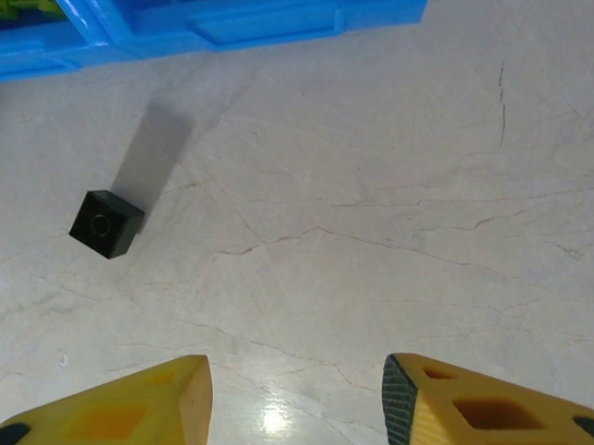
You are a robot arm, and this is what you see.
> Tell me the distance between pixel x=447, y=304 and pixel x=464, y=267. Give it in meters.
0.024
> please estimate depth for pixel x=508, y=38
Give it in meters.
0.232
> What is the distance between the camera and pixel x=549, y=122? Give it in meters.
0.233
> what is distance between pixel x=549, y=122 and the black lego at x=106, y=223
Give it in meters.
0.261
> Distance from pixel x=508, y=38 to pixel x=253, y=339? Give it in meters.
0.230
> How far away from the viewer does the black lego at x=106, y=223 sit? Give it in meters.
0.258
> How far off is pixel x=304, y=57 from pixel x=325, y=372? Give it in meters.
0.193
